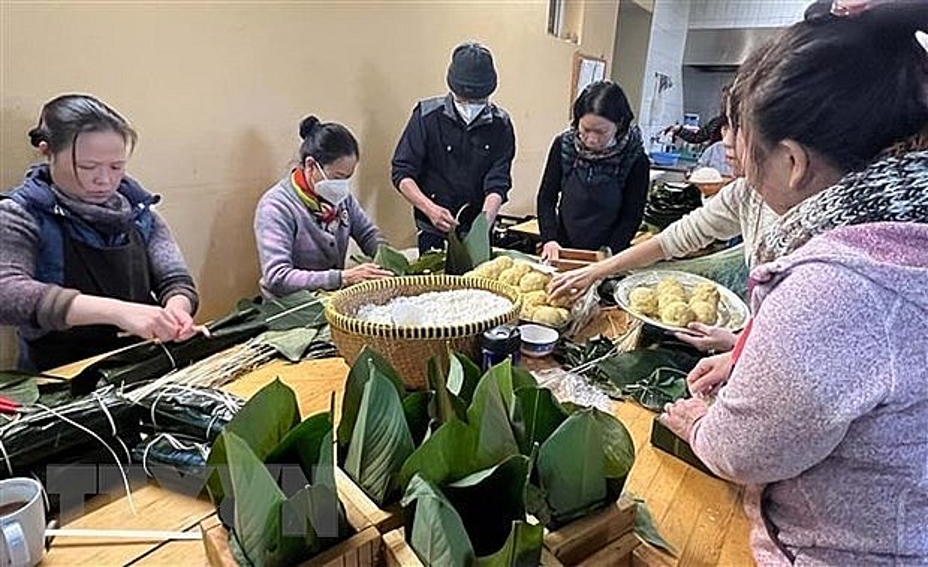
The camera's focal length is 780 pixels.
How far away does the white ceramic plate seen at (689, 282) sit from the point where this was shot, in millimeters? Approximately 1969 mm.
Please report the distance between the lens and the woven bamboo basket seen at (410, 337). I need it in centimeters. Approximately 145.3 cm.
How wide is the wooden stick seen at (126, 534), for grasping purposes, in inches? Approximately 0.4 in.
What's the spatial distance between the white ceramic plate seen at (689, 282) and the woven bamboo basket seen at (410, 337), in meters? Approximately 0.847 m.
